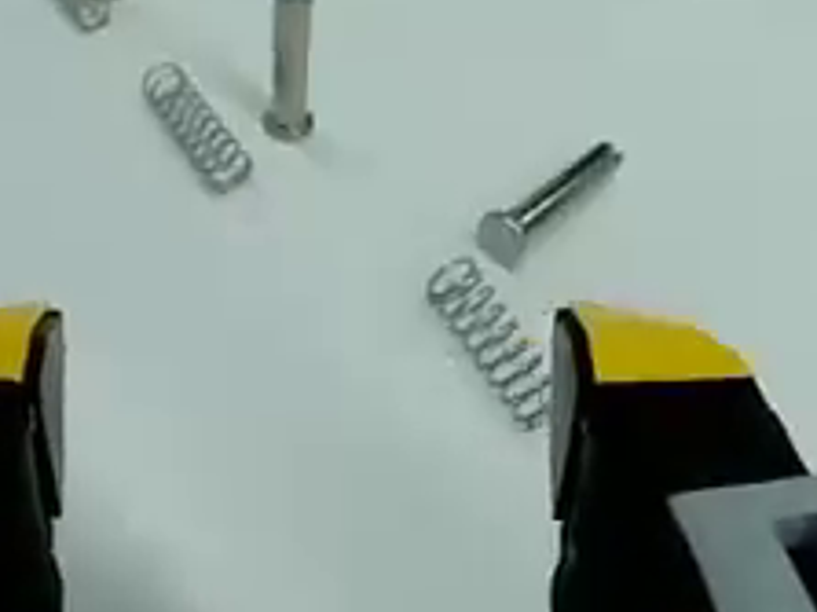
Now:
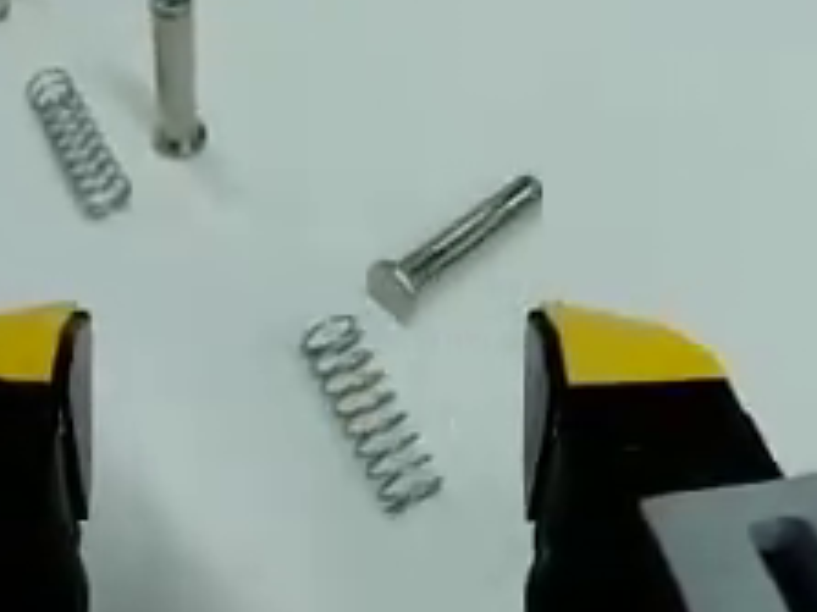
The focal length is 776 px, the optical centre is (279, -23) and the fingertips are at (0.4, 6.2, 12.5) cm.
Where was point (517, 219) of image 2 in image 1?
[601, 179]
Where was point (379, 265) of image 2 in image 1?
[490, 216]
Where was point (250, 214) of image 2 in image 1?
[360, 185]
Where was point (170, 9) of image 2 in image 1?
out of view
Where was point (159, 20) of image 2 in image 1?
[281, 7]
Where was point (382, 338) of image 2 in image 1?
[498, 280]
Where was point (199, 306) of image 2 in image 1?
[324, 263]
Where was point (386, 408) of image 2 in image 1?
[510, 339]
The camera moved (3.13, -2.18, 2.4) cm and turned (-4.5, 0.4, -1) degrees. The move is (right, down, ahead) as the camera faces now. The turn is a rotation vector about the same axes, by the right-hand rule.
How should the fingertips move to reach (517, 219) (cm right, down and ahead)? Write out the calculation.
Same point in image 1: (601, 179)
Lens distortion: noticeable, but triangulation still works here
Without the rotation = (601, 179) rotated by (4.5, -0.4, 1) degrees = (586, 120)
Shift in y = 120 - 219 = -99 px
Pixels from centre = 120 - (-23) = 143 px
Depth = (focal length · move down - pixels from centre · move ahead) / shift = (776 · (-2.18) - 143 · 2.4) / (-99) = (-1691.68 - 343.2) / (-99) = -2034.88 / (-99) = 20.6 cm
Right of the camera ≈ 6.7 cm
Down from the camera ≈ 6.8 cm
From the fingertips = (right, down, depth) - fingertips = (6.7, 6.8, 20.6) - (0.4, 6.2, 12.5) = (6.3, 0.6, 8.1) cm
Between the fingers? no
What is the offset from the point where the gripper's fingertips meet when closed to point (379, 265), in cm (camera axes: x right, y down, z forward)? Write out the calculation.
Same point in image 1: (490, 216)
Lens distortion: noticeable, but triangulation still works here
Without the rotation = (490, 216) rotated by (4.5, -0.4, 1) degrees = (476, 154)
Shift in y = 154 - 265 = -111 px
Pixels from centre = 154 - (-23) = 177 px
Depth = (focal length · move down - pixels from centre · move ahead) / shift = (776 · (-2.18) - 177 · 2.4) / (-111) = (-1691.68 - 424.8) / (-111) = -2116.48 / (-111) = 19.1 cm
Right of the camera ≈ 2.6 cm
Down from the camera ≈ 7.5 cm
From the fingertips = (right, down, depth) - fingertips = (2.6, 7.5, 19.1) - (0.4, 6.2, 12.5) = (2.2, 1.3, 6.6) cm
Between the fingers? no
